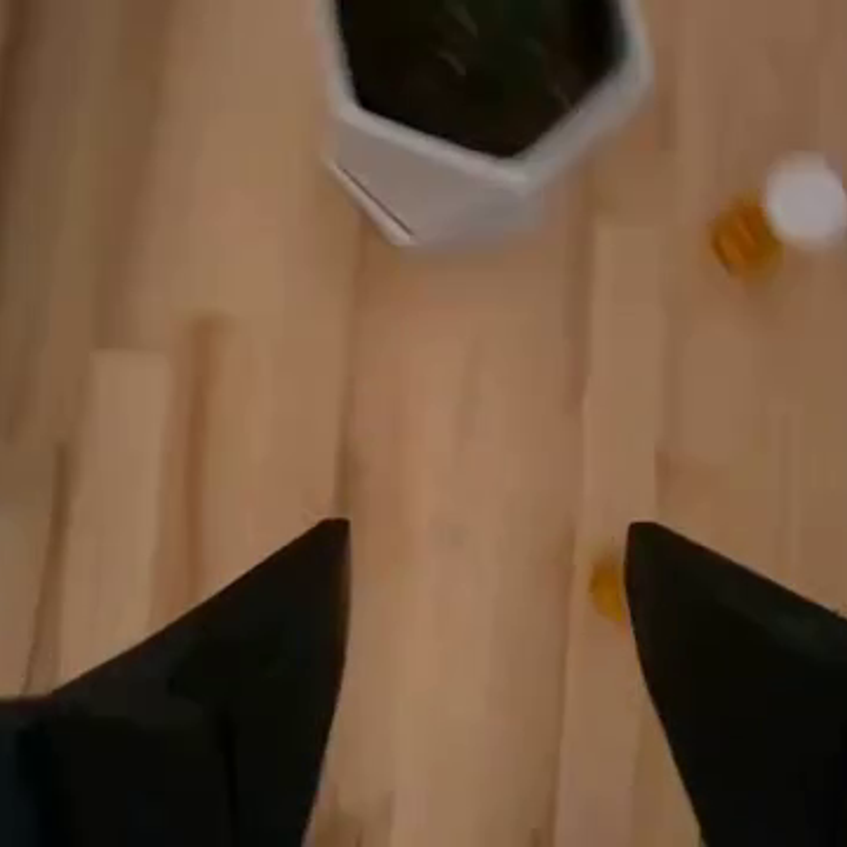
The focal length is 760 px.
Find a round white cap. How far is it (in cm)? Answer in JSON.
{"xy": [808, 203], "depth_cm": 39.9}
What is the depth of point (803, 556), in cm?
46.1
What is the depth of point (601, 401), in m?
0.446
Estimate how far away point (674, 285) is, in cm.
45.7
